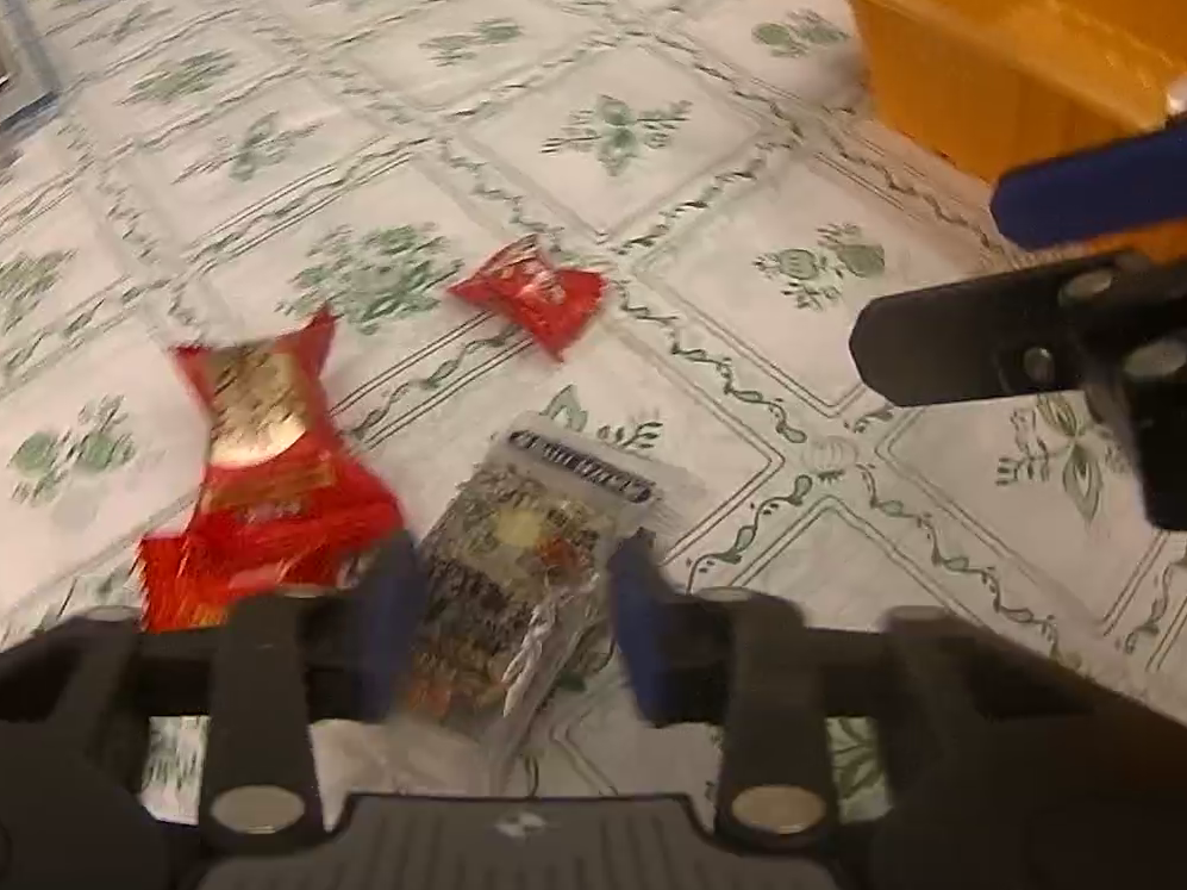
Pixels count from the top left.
Q1. In which direction, leftward or rightward from the camera, would a sideways sweep of the small red packet at (x=535, y=293) bring it into contact with the large red packet at (x=267, y=467)?
[A] rightward
[B] leftward
A1. [B] leftward

Q2. In a copy of this image mirrored top-to-bottom, is the small red packet at (x=535, y=293) to the right or left of the large red packet at (x=267, y=467)?
[A] left
[B] right
A2. [B] right

